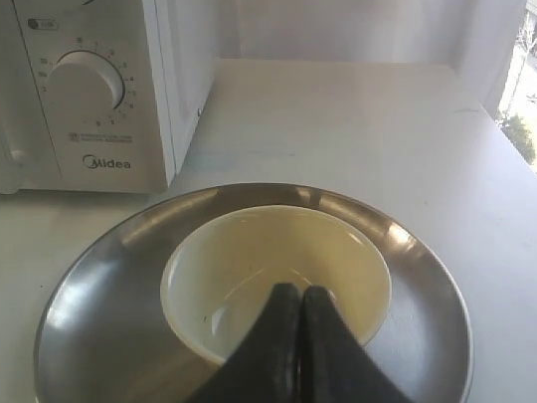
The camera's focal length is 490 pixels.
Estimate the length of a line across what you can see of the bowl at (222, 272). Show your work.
Physical size ≈ 12.6 cm
Edge pixels: (161, 296), (385, 264)
Size in the image = √((385 − 161)² + (296 − 264)²) = 226 px
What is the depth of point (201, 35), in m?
0.526
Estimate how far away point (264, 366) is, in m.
0.080
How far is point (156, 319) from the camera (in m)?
0.306
